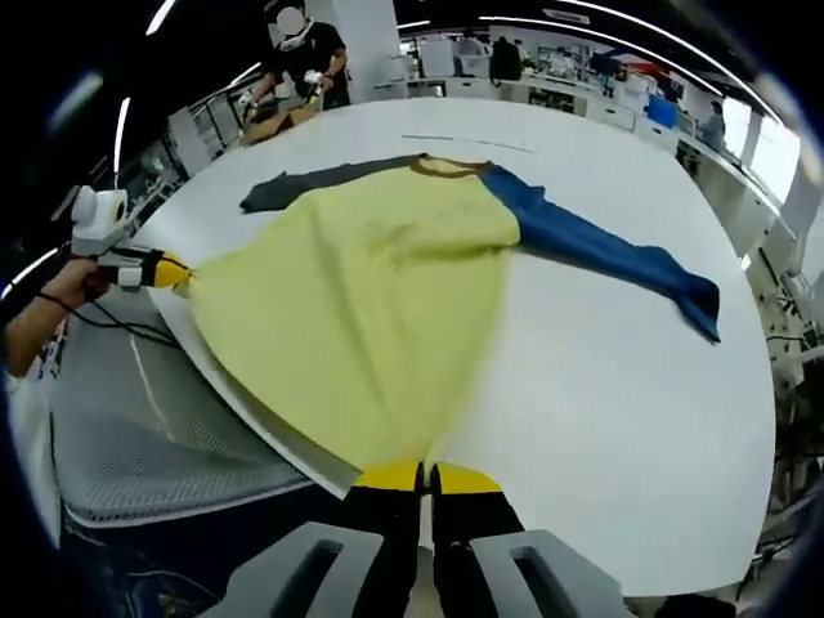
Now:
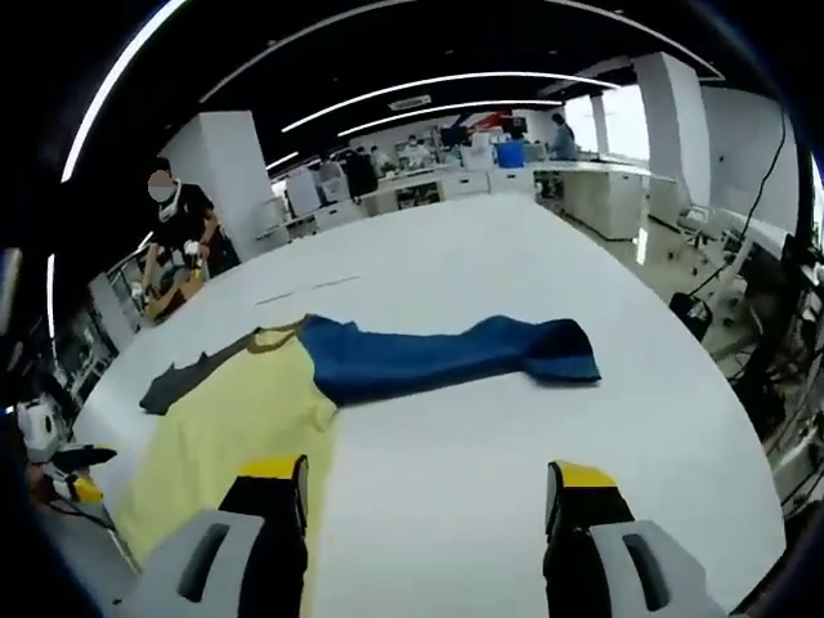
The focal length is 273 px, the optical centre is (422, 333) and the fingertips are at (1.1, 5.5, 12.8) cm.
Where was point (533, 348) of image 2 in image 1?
[686, 289]
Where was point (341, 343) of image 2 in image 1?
[530, 200]
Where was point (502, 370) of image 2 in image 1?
[663, 292]
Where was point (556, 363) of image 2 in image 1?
[697, 311]
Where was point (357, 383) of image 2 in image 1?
[547, 238]
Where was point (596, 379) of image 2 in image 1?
[717, 340]
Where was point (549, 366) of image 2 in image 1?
[693, 309]
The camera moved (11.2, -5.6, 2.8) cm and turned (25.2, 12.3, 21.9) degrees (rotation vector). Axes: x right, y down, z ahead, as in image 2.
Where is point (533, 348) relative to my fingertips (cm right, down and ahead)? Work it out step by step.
Match in image 1: (686, 289)
Lens distortion: too large to triangulate
Estimated depth: about 22.4 cm
Right of the camera: about 9.7 cm
Down from the camera: about 1.3 cm
From the fingertips = (right, down, depth) - fingertips = (9.7, 1.3, 22.4) - (1.1, 5.5, 12.8) = (8.6, -4.2, 9.6) cm
Would the fingertips close on that exact spot? no
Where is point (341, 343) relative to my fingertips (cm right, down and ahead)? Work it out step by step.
Match in image 1: (530, 200)
Lens distortion: too large to triangulate
Estimated depth: about 31.1 cm
Right of the camera: about -9.5 cm
Down from the camera: about 1.1 cm
From the fingertips = (right, down, depth) - fingertips = (-9.5, 1.1, 31.1) - (1.1, 5.5, 12.8) = (-10.6, -4.4, 18.3) cm
Would the fingertips close on that exact spot? no
